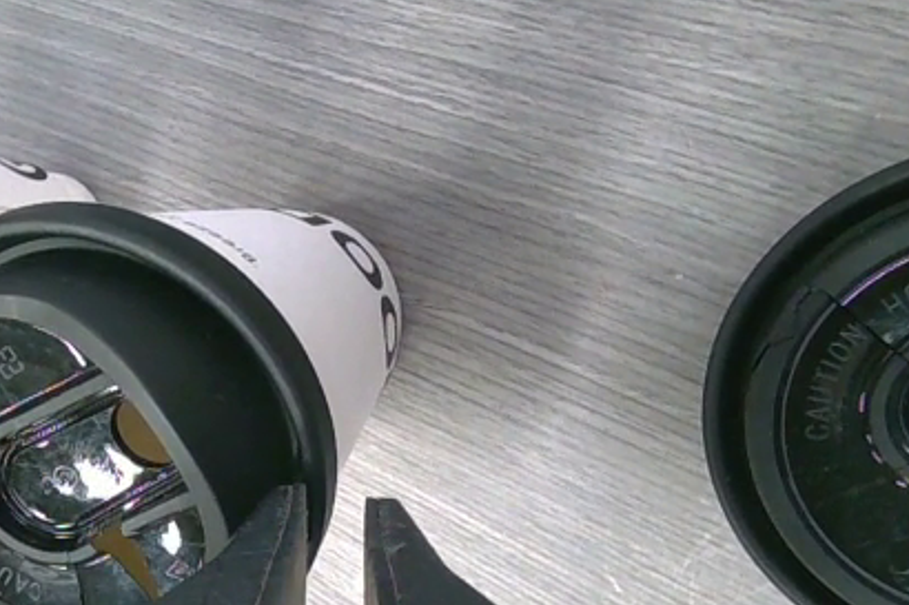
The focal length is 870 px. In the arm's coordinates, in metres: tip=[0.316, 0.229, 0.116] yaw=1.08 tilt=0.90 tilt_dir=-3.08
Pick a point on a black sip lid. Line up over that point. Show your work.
Black sip lid: at (879, 404)
Where the gripper would land: (545, 435)
Gap right in the image ≈ 0.077 m
Gap up in the image ≈ 0.021 m
Image right, in the arm's axes = (cos(yaw), sin(yaw)) = (cos(1.08), sin(1.08)) = (0.471, 0.882)
Image up, in the arm's axes = (-sin(yaw), cos(yaw)) = (-0.882, 0.471)
Move = gap right × image right + gap up × image up = 0.077 × (0.471, 0.882) + 0.021 × (-0.882, 0.471) = (0.018, 0.078) m
New position = tip + move = (0.316, 0.229) + (0.018, 0.078) = (0.334, 0.307) m
Distance to move = √(0.018² + 0.078²) = 0.080 m
Already lined up (within 0.02 m)? 0.080 ≥ 0.02, so no
